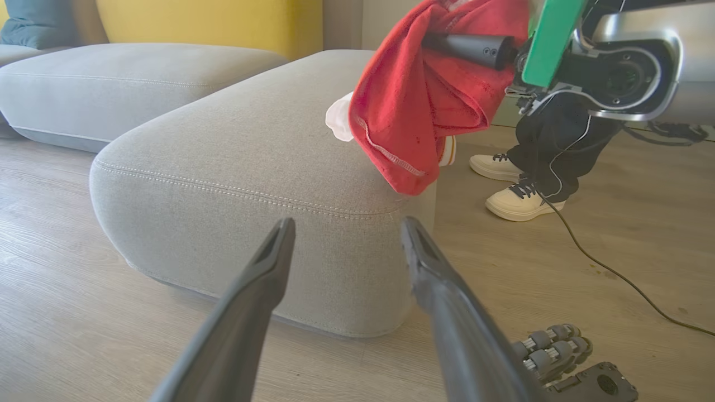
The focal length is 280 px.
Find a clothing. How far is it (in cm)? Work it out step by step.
Pixel: (565, 135)
Edge pixels: (523, 117), (592, 167)
Span in the image = √((592 − 523)² + (167 − 117)²) = 85 px
True span ≈ 23.3 cm
Distance = focal length × true span / span in the image = 280 × 23.3 / 85 = 76.8 cm
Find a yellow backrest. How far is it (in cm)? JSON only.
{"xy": [276, 25], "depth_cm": 105.3}
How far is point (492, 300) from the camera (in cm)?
63.2
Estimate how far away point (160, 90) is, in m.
0.766
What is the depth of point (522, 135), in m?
0.891
